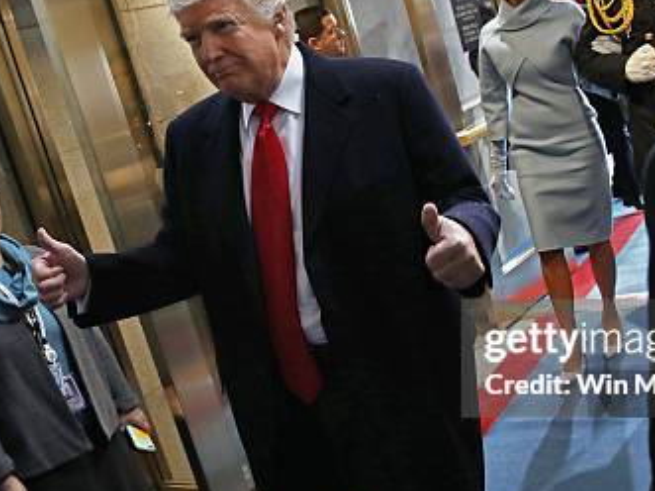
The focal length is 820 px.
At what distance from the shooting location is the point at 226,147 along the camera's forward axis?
1.83m

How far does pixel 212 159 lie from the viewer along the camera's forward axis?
184 cm

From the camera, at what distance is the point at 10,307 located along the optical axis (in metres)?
2.29

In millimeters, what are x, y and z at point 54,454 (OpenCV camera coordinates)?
(-751, 574, 2288)

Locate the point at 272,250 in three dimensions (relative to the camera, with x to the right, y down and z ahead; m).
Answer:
(-0.12, 0.01, 1.76)

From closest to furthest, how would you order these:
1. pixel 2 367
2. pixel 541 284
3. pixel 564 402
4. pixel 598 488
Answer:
pixel 2 367 → pixel 598 488 → pixel 564 402 → pixel 541 284

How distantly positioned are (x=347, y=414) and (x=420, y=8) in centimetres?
409

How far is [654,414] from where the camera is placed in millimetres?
857

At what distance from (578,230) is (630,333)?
27.1 inches

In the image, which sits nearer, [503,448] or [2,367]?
[2,367]

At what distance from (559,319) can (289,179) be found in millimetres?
2270

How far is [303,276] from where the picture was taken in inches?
69.5

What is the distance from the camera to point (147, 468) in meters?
3.18

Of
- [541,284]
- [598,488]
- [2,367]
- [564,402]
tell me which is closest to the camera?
[2,367]

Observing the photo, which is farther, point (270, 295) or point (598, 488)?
point (598, 488)

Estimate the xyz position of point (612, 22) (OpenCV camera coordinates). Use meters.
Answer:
(1.04, -0.81, 2.93)

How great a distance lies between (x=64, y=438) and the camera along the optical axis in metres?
2.31

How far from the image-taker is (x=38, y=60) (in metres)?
2.90

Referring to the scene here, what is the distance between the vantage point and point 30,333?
7.63ft

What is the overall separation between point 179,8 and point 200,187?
392 millimetres

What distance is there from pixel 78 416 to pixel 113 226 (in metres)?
0.62

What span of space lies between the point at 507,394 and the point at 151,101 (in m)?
1.96

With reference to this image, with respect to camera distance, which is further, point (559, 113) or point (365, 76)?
point (559, 113)
